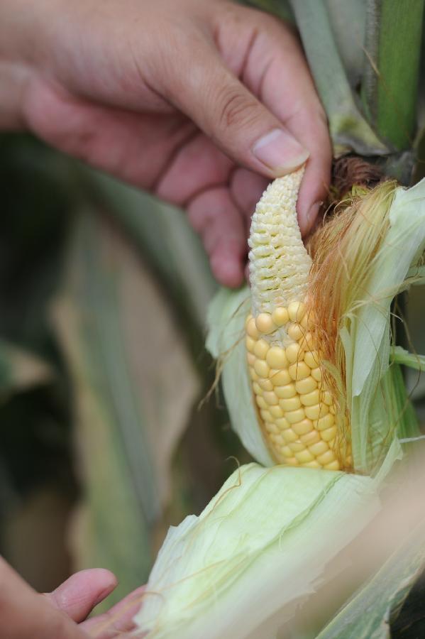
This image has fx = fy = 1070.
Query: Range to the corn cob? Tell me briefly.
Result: 0.370 metres, roughly.
